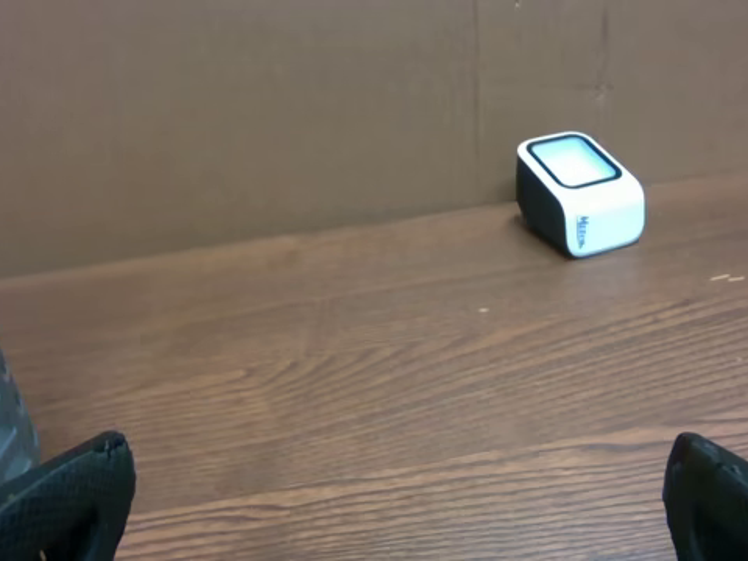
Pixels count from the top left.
The straight-line distance between the gripper tips and the white barcode scanner is 42cm.
